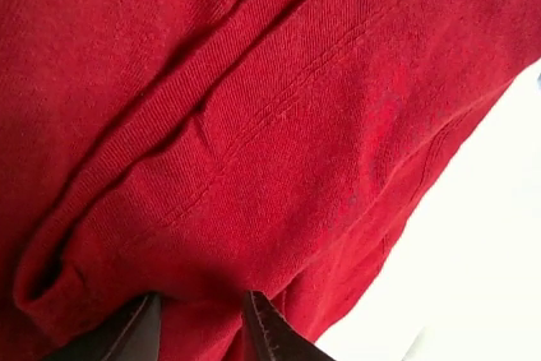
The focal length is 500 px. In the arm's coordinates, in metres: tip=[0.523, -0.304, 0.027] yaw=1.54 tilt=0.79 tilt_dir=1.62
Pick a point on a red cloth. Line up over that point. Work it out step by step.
Red cloth: pixel (303, 124)
Where the gripper would land: (194, 296)
Gap right in the picture ≈ 0.046 m
Gap up in the picture ≈ 0.038 m
Picture right, in the arm's axes = (cos(yaw), sin(yaw)) = (cos(1.54), sin(1.54)) = (0.031, 1.000)
Picture up, in the arm's axes = (-sin(yaw), cos(yaw)) = (-1.000, 0.031)
Move = gap right × picture right + gap up × picture up = 0.046 × (0.031, 1.000) + 0.038 × (-1.000, 0.031) = (-0.037, 0.047) m
Goal = tip + move = (0.523, -0.304) + (-0.037, 0.047) = (0.486, -0.257) m
Length of the move = √((-0.037)² + 0.047²) = 0.060 m
Lined up before moving (within 0.02 m)? 0.060 ≥ 0.02, so no
